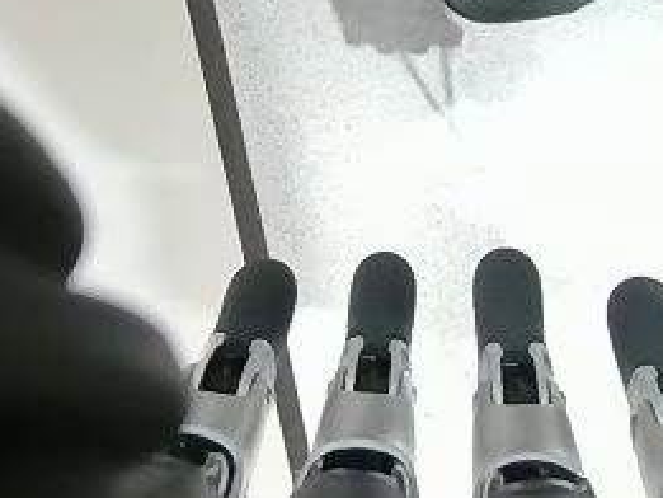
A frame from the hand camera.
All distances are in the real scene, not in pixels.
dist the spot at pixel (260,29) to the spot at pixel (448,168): 6.4 inches
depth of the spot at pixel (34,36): 13.1 inches
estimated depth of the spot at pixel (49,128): 13.2 inches
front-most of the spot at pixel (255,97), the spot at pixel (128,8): The spot at pixel (128,8)
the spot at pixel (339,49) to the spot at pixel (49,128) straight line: 9.8 inches
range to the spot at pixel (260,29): 21.2 inches
